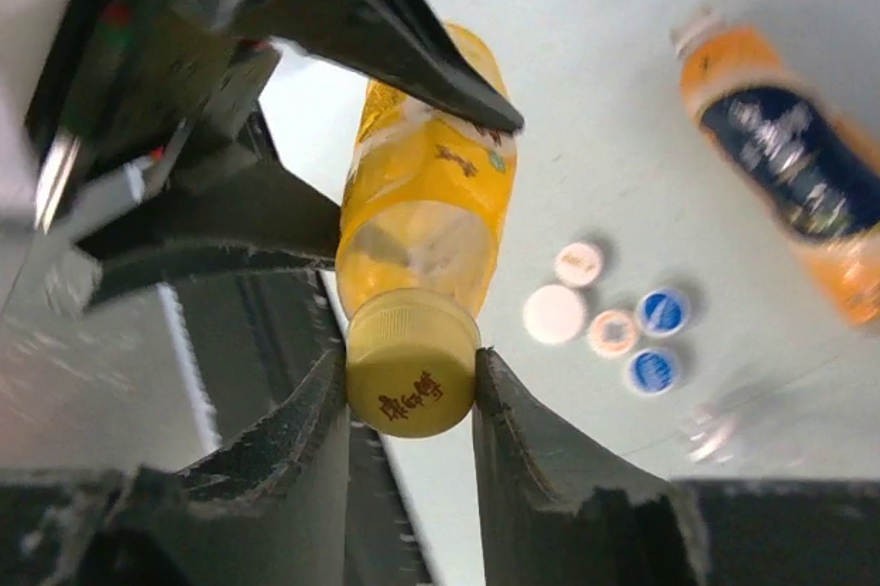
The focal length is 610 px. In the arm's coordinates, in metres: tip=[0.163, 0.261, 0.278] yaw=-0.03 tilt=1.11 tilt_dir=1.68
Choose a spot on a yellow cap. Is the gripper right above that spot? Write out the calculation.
Yellow cap: at (413, 339)
Where the gripper would land: (525, 392)
Error right in the picture ≈ 0.007 m, ignoring height (the point only appears left of the landing spot because of the viewpoint)
Error up in the picture ≈ 0.002 m
Picture right, in the arm's axes = (cos(yaw), sin(yaw)) = (cos(-0.03), sin(-0.03)) = (1.000, -0.030)
Picture up, in the arm's axes = (-sin(yaw), cos(yaw)) = (0.030, 1.000)
Move = error right × picture right + error up × picture up = 0.007 × (1.000, -0.030) + 0.002 × (0.030, 1.000) = (0.007, 0.002) m
Goal = tip + move = (0.163, 0.261) + (0.007, 0.002) = (0.170, 0.263) m
Distance to move = √(0.007² + 0.002²) = 0.007 m
Lined up (within 0.02 m)? 0.007 < 0.02, so yes
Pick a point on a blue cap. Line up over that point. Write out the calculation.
Blue cap: at (650, 372)
Where the gripper would land: (525, 392)
Error right in the picture ≈ 0.078 m
Error up in the picture ≈ 0.010 m
Picture right, in the arm's axes = (cos(yaw), sin(yaw)) = (cos(-0.03), sin(-0.03)) = (1.000, -0.030)
Picture up, in the arm's axes = (-sin(yaw), cos(yaw)) = (0.030, 1.000)
Move = error right × picture right + error up × picture up = 0.078 × (1.000, -0.030) + 0.010 × (0.030, 1.000) = (0.078, 0.008) m
Goal = tip + move = (0.163, 0.261) + (0.078, 0.008) = (0.241, 0.269) m
Distance to move = √(0.078² + 0.008²) = 0.078 m
Lined up before the move (within 0.02 m)? 0.078 ≥ 0.02, so no
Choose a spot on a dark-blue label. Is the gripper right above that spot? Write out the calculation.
Dark-blue label: at (832, 198)
Where the gripper would land: (525, 392)
Error right in the picture ≈ 0.171 m
Error up in the picture ≈ 0.095 m
Picture right, in the arm's axes = (cos(yaw), sin(yaw)) = (cos(-0.03), sin(-0.03)) = (1.000, -0.030)
Picture up, in the arm's axes = (-sin(yaw), cos(yaw)) = (0.030, 1.000)
Move = error right × picture right + error up × picture up = 0.171 × (1.000, -0.030) + 0.095 × (0.030, 1.000) = (0.174, 0.090) m
Goal = tip + move = (0.163, 0.261) + (0.174, 0.090) = (0.337, 0.351) m
Distance to move = √(0.174² + 0.090²) = 0.196 m
Lined up (within 0.02 m)? 0.196 ≥ 0.02, so no
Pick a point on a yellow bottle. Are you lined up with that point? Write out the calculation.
Yellow bottle: at (434, 165)
Where the gripper would land: (525, 392)
Error right in the picture ≈ 0.004 m
Error up in the picture ≈ 0.053 m
Picture right, in the arm's axes = (cos(yaw), sin(yaw)) = (cos(-0.03), sin(-0.03)) = (1.000, -0.030)
Picture up, in the arm's axes = (-sin(yaw), cos(yaw)) = (0.030, 1.000)
Move = error right × picture right + error up × picture up = 0.004 × (1.000, -0.030) + 0.053 × (0.030, 1.000) = (0.006, 0.053) m
Goal = tip + move = (0.163, 0.261) + (0.006, 0.053) = (0.169, 0.314) m
Distance to move = √(0.006² + 0.053²) = 0.053 m
Lined up (within 0.02 m)? 0.053 ≥ 0.02, so no
